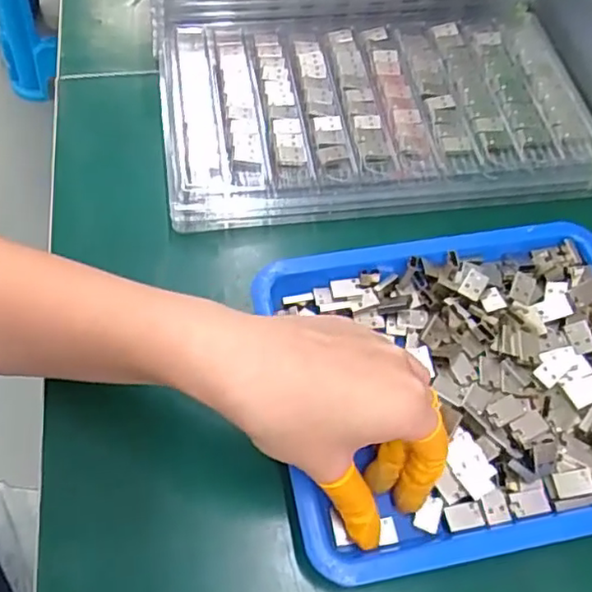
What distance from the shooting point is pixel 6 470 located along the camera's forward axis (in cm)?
50.8

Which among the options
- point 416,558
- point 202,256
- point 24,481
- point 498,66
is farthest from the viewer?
point 24,481

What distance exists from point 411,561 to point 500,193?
0.247 metres

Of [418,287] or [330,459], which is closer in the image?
[330,459]

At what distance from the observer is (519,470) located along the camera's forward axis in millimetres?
326

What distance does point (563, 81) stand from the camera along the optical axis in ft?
1.503

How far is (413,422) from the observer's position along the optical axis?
268 millimetres

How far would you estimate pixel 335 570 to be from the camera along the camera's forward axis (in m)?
0.284

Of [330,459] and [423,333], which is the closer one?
[330,459]

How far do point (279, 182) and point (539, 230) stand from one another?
0.163 meters

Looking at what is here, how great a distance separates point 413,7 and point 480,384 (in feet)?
1.001

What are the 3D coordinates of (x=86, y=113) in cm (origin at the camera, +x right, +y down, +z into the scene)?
(-16.0, -14.0, 46.6)

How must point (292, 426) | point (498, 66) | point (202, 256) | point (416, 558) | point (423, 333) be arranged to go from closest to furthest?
1. point (292, 426)
2. point (416, 558)
3. point (423, 333)
4. point (202, 256)
5. point (498, 66)

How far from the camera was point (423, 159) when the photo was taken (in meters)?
0.413

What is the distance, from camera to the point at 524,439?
328mm

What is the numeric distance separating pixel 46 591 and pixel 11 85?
153.7 cm

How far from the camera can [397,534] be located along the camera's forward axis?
1.035ft

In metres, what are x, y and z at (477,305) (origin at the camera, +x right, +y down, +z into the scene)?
(0.103, 0.005, 0.360)

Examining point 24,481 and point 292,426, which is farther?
point 24,481

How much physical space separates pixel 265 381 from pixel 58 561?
143 millimetres

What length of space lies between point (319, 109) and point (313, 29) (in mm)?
91

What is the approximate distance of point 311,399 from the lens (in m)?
0.257

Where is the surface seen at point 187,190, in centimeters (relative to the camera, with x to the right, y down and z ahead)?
(-6.7, -6.5, 38.0)
